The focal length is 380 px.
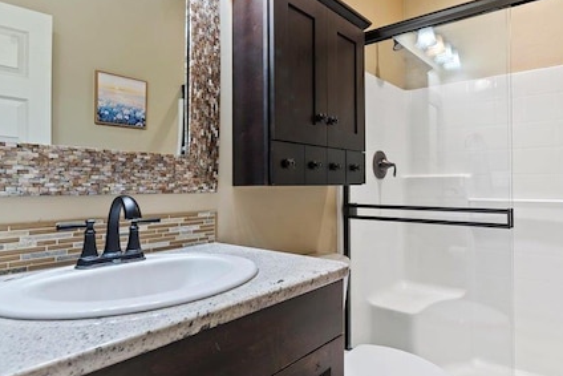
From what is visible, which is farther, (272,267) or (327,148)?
(327,148)

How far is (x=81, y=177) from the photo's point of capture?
964 millimetres

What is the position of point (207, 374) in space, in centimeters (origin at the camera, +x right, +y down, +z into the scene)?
(-11, 29, 61)

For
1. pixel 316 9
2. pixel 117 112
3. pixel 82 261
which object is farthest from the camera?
pixel 316 9

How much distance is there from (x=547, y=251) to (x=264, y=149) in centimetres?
167

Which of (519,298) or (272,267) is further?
(519,298)

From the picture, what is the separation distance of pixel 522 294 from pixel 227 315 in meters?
1.97

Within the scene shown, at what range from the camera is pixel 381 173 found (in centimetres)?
202

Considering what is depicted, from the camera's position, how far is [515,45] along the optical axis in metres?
2.06

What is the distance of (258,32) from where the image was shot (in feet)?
4.11

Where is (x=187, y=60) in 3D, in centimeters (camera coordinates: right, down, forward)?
(-29, -40, 120)

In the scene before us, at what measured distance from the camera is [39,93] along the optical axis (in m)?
0.93

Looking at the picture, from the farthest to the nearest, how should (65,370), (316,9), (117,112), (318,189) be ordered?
(318,189)
(316,9)
(117,112)
(65,370)

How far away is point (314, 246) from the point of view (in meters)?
1.73

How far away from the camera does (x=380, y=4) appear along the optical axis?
7.47 feet

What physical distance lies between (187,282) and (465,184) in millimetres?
1445

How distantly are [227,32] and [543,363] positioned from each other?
7.19 feet

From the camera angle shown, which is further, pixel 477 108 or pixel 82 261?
pixel 477 108

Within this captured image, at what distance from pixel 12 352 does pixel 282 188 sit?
3.79 ft

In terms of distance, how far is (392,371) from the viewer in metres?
1.34

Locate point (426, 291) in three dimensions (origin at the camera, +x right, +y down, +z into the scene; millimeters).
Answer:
(811, 573, 2057)

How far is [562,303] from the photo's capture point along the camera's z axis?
6.10ft

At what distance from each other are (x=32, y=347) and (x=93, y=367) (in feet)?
0.26
